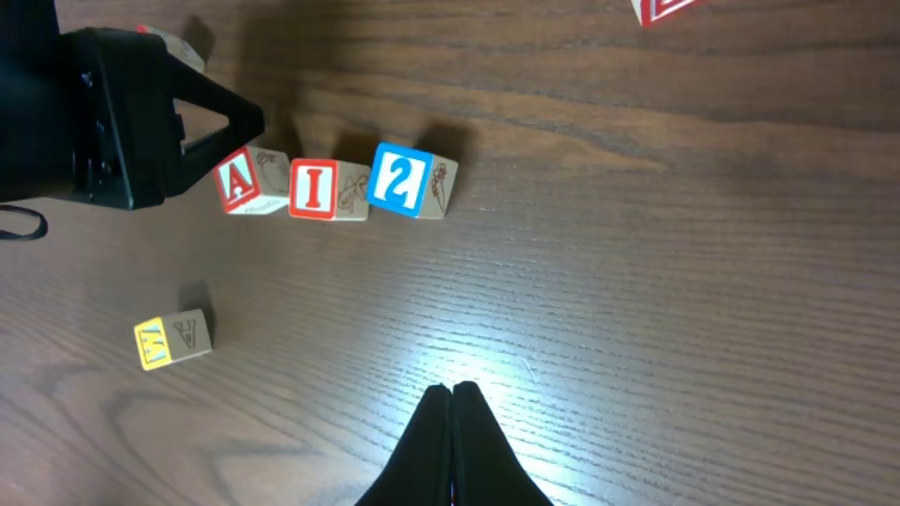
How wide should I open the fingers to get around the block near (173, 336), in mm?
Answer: 28
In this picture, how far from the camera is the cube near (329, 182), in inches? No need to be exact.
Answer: 9
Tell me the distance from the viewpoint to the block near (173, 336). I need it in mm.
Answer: 288
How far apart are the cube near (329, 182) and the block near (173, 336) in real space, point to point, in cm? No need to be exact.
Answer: 16
